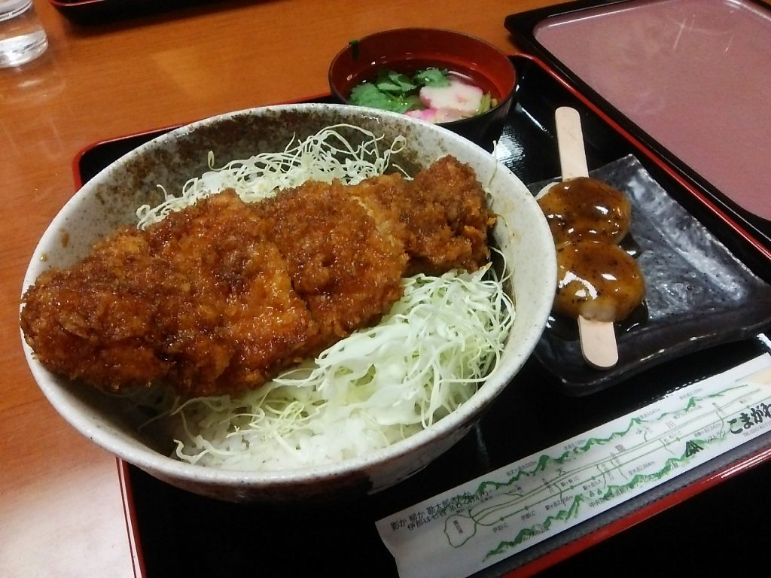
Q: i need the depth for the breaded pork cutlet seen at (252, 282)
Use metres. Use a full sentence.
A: The breaded pork cutlet seen at (252, 282) has a depth from the camera of 0.243 metres.
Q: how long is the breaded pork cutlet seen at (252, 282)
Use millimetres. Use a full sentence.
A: The actual length of the breaded pork cutlet seen at (252, 282) is close to 146 millimetres.
